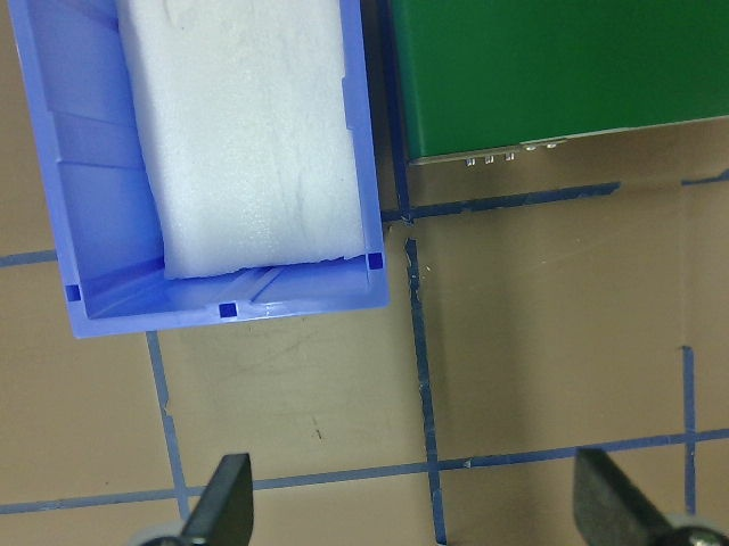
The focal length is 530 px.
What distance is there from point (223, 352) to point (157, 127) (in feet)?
0.659

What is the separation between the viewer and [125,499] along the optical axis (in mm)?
505

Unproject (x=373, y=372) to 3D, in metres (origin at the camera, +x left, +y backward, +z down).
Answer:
(-0.005, -0.483, 0.089)

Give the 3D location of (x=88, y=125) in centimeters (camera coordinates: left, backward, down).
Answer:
(18.5, -35.0, -9.9)

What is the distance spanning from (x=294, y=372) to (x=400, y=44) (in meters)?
0.289

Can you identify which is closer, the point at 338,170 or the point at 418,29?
the point at 418,29

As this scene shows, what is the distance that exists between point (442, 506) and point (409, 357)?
0.152m

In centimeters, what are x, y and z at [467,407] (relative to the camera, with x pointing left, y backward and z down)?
(-9.2, -48.8, 12.3)

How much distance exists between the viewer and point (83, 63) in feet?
1.159

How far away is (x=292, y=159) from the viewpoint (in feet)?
1.315

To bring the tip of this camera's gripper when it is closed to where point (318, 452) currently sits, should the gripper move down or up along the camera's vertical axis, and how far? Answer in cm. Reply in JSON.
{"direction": "down", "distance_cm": 10.9}

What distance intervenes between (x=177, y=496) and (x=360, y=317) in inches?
9.78

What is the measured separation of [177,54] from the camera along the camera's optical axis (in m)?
0.390

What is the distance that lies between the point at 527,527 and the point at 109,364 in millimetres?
422

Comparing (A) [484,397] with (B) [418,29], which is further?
(A) [484,397]

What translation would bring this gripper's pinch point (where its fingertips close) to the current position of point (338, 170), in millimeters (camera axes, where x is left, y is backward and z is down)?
(34, -241, -137)

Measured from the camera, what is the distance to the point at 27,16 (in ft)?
1.007

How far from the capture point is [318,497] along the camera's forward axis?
0.503 m

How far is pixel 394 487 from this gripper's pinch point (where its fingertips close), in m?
0.370

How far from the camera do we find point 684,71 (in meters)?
0.366

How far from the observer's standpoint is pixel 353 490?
50.2cm

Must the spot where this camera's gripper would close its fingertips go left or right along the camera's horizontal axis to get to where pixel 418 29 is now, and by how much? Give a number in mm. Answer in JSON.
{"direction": "right", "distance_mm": 22}

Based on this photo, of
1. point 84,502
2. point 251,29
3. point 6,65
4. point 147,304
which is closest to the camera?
point 147,304

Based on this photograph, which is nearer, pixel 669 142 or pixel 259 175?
pixel 259 175

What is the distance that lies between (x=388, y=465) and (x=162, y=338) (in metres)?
0.240

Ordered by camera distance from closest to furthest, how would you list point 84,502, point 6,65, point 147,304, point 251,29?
point 147,304
point 251,29
point 6,65
point 84,502

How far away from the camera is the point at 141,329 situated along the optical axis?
321 mm
